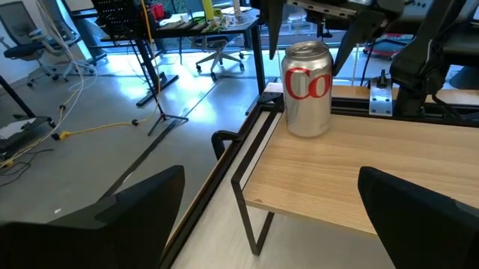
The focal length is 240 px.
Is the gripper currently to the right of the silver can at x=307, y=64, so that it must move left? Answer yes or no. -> No
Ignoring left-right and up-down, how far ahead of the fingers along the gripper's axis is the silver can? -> 20.2 cm
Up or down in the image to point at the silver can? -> Up
